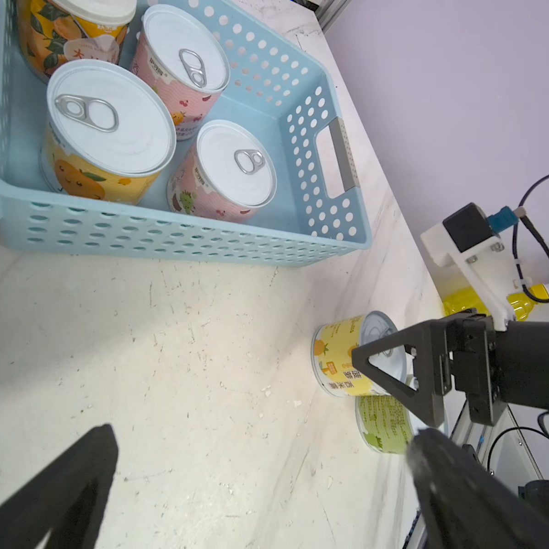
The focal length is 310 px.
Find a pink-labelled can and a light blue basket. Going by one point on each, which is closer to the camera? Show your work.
Pink-labelled can: at (221, 185), depth ≈ 23.1 cm
Light blue basket: at (261, 54), depth ≈ 32.0 cm
Comparison: 23.1 < 32.0
Answer: pink-labelled can
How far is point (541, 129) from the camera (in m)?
0.480
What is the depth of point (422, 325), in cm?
22.3
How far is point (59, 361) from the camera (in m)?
0.192
